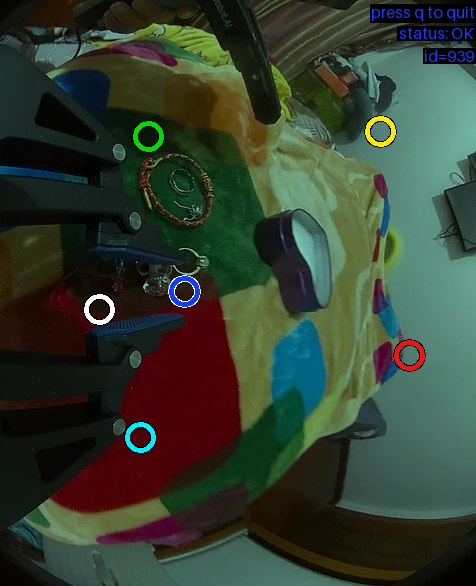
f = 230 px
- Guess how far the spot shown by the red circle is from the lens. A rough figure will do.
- 1031mm
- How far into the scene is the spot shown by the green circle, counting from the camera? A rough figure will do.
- 133mm
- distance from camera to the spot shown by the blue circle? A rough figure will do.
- 142mm
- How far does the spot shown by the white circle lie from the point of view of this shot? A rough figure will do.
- 105mm
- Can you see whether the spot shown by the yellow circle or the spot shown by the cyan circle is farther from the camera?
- the spot shown by the yellow circle
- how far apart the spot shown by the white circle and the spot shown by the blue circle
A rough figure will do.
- 55mm
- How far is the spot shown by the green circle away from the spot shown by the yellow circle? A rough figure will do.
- 1896mm
